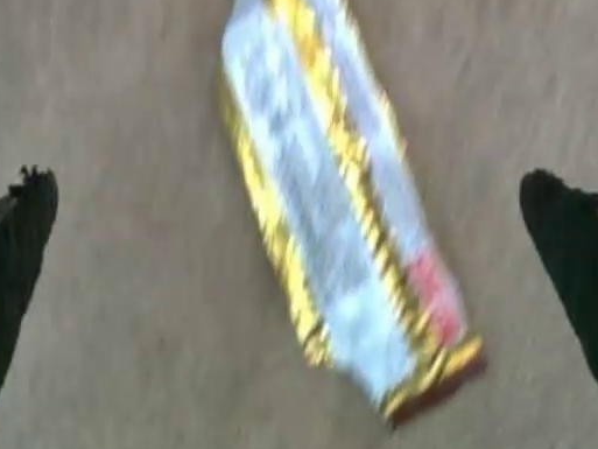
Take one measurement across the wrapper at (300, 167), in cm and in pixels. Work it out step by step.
True size ≈ 7.5 cm
Edge pixels: (246, 188), (399, 130)
Apparent size = √((399 - 246)² + (188 - 130)²) = 164 px
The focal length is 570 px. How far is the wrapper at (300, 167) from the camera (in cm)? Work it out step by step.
Depth = focal length × true size / apparent size = 570 × 7.5 / 164 = 26.1 cm
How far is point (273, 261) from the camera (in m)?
0.28
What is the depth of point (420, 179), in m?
0.28
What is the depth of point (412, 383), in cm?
25.9
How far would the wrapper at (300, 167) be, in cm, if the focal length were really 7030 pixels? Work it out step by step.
Depth = focal length × true size / apparent size = 7030 × 7.5 / 164 = 321.5 cm
